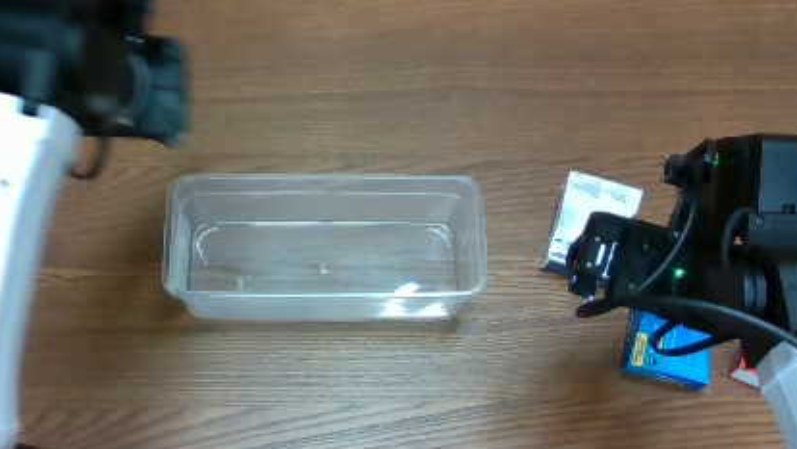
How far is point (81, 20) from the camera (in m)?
0.44
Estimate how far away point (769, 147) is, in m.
0.53
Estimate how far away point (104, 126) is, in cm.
61.2
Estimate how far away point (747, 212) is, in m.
0.54
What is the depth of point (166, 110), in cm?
60.7
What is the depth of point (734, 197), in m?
0.56
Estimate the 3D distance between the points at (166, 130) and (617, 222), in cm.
34.6
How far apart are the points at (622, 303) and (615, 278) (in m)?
0.02
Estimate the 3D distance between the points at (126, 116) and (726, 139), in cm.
39.4
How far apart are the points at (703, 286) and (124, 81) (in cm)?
40.0
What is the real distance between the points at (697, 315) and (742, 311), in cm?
11.4
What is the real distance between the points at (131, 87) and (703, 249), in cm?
40.3
